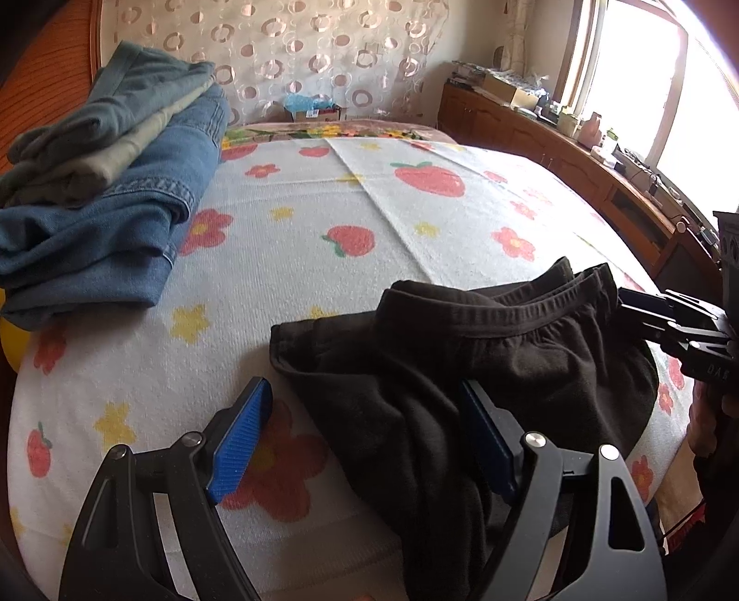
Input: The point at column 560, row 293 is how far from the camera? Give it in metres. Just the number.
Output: 0.129
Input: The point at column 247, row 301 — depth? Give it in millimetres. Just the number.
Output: 146
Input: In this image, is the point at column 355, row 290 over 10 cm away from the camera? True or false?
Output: True
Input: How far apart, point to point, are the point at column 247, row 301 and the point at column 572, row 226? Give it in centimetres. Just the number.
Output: 34.1
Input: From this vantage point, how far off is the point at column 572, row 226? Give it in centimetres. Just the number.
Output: 25.8
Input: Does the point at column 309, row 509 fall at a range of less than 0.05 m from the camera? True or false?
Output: False
